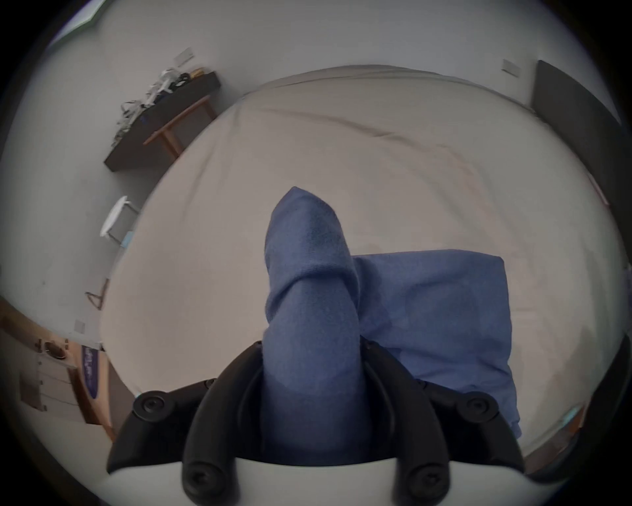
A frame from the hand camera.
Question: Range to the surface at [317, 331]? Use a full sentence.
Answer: Relative to the camera, the surface at [317, 331] sits at a depth of 8.0 cm.

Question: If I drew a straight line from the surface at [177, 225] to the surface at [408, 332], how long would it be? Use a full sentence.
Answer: The surface at [408, 332] lies at a distance from the surface at [177, 225] of about 37.9 cm.

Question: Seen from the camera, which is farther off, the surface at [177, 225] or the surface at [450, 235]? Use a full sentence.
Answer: For the surface at [177, 225] versus the surface at [450, 235], the deeper object is the surface at [177, 225].

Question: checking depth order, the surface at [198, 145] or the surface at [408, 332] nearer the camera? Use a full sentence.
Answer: In the comparison between the surface at [198, 145] and the surface at [408, 332], the closer to the camera is the surface at [408, 332].

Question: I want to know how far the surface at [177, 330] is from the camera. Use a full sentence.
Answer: The distance from the camera to the surface at [177, 330] is 18.2 cm.

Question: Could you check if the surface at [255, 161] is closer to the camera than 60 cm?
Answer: yes

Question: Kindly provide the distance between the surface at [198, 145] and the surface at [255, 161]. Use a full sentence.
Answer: The vector from the surface at [198, 145] to the surface at [255, 161] has a length of 36.0 cm.

